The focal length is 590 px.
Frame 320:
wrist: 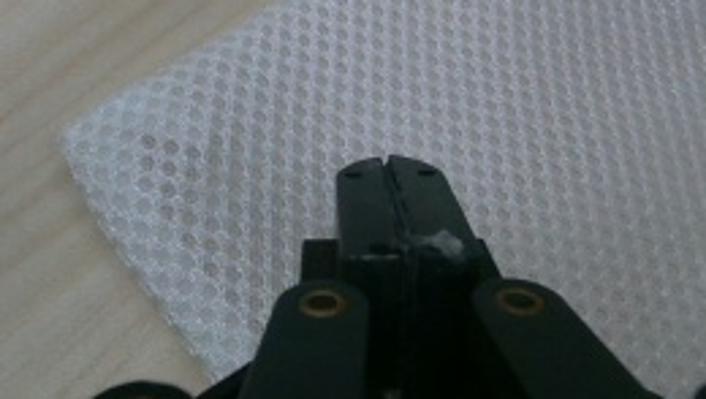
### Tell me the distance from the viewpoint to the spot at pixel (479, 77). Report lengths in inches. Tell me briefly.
5.6 in.

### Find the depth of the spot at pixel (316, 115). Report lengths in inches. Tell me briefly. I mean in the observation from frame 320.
Maybe 5.3 in.

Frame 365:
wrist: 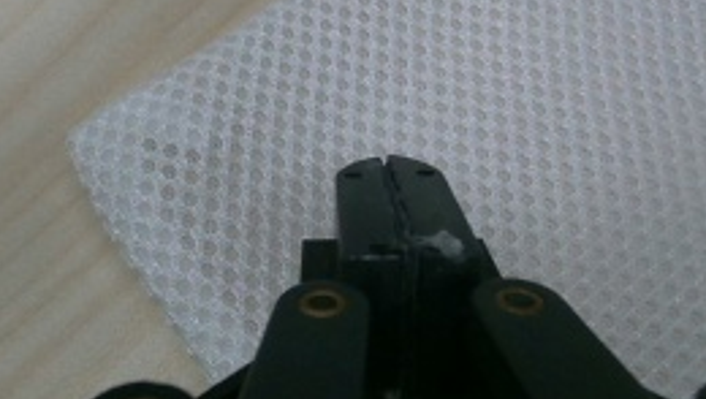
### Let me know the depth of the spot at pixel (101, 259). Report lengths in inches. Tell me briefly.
4.8 in or so.

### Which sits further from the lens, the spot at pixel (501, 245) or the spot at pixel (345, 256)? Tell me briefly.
The spot at pixel (501, 245) is deeper.

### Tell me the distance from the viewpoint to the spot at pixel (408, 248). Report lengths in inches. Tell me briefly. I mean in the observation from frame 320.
3.1 in, roughly.

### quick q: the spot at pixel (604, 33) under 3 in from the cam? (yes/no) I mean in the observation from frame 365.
no

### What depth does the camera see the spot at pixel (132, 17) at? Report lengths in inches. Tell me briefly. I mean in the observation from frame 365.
About 5.4 in from the camera.

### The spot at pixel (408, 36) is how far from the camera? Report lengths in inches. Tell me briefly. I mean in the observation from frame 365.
Looks like 5.7 in.

